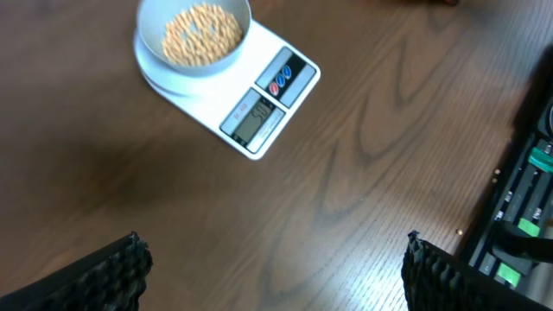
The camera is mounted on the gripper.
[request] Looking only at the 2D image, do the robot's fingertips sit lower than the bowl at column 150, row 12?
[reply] Yes
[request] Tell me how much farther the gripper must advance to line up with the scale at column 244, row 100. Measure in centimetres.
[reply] 27.1cm
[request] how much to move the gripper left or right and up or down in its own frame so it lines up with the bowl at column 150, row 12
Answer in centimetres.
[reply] 14.0cm to the left and 7.9cm up
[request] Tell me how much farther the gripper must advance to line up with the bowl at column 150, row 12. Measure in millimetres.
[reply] 271mm
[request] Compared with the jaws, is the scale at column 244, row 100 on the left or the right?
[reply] Left
